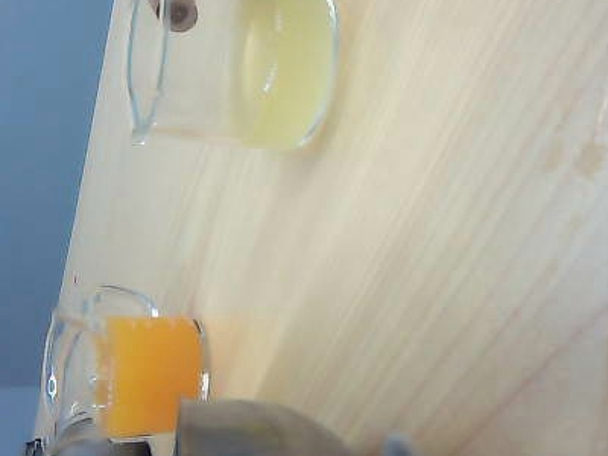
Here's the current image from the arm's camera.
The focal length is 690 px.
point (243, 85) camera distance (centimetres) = 22.3
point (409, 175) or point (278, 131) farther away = point (278, 131)
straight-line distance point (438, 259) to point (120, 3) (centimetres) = 51.9
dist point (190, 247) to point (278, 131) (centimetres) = 13.9
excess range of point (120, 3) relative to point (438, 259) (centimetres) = 43.8
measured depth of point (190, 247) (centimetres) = 34.4
